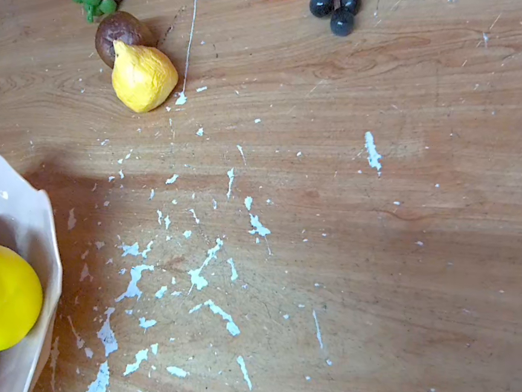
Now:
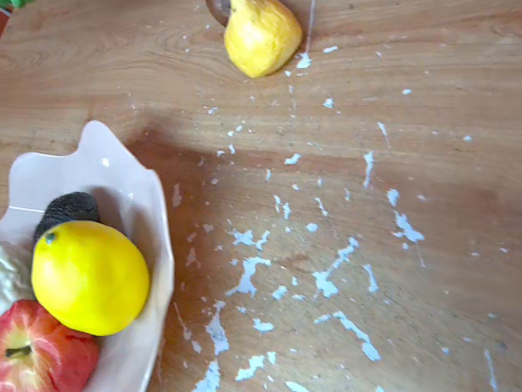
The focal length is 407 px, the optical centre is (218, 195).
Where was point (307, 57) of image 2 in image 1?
[183, 96]
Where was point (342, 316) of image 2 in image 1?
[211, 303]
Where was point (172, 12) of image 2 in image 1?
[69, 58]
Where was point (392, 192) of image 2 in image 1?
[248, 199]
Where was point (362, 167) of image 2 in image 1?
[225, 181]
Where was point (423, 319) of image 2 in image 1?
[271, 296]
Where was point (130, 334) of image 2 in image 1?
[24, 351]
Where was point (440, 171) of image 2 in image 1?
[281, 180]
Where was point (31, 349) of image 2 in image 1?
out of view
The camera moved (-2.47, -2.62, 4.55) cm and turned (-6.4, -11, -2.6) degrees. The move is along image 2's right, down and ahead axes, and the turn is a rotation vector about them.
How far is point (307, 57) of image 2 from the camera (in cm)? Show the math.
Match in image 1: (183, 96)
Lens distortion: small, but non-square pixels can throw off triangulation
Depth by eye ≈ 31.1 cm
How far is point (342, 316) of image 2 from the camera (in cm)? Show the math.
Match in image 1: (211, 303)
Lens distortion: small, but non-square pixels can throw off triangulation
Depth by eye ≈ 23.4 cm
